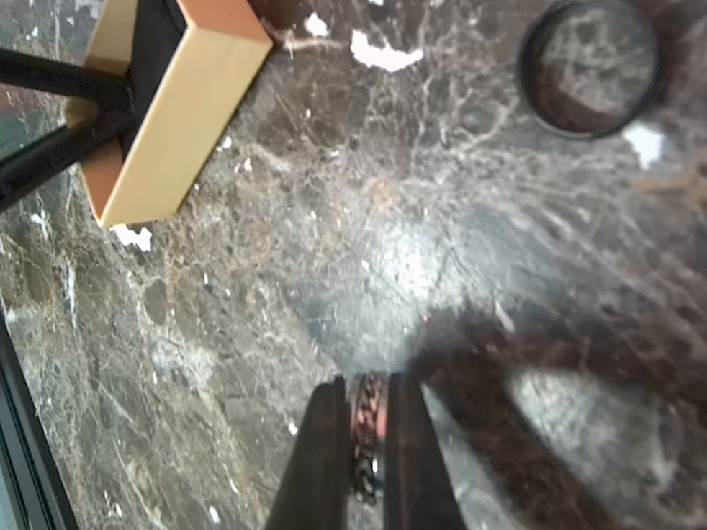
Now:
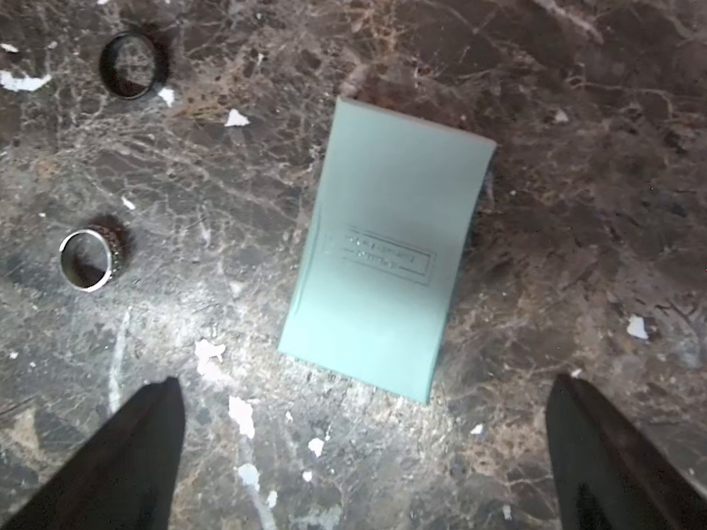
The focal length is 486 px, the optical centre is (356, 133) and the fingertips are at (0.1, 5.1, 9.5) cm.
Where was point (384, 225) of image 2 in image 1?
out of view
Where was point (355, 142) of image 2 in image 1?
out of view
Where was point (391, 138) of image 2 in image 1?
out of view
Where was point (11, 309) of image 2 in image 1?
[302, 369]
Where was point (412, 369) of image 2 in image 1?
out of view
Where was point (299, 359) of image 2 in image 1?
out of view
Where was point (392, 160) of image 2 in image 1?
out of view
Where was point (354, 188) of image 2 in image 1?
out of view
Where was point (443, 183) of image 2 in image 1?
out of view
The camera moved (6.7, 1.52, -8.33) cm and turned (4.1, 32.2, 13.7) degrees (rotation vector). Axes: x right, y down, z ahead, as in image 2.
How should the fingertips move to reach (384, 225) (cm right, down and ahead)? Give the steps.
Same point in image 1: out of view, so can't triangulate
Depth by eye: about 15.1 cm
Right of the camera: about 0.9 cm
Down from the camera: about 2.7 cm
Offset = (right, down, depth) - fingertips = (0.9, 2.7, 15.1) - (0.1, 5.1, 9.5) = (0.8, -2.4, 5.6) cm
Would the fingertips close on that exact spot? no
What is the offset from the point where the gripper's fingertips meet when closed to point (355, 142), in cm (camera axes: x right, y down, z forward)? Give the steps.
Same point in image 1: out of view, so can't triangulate
Depth by eye: about 15.2 cm
Right of the camera = (x - centre x) * depth / focal length = (355 - 356) * 15.2 / 486 = 0.0 cm
Down from the camera = (y - centre y) * depth / focal length = (142 - 133) * 15.2 / 486 = 0.3 cm
Offset = (right, down, depth) - fingertips = (0.0, 0.3, 15.2) - (0.1, 5.1, 9.5) = (-0.1, -4.8, 5.7) cm
Would the fingertips close on that exact spot? no
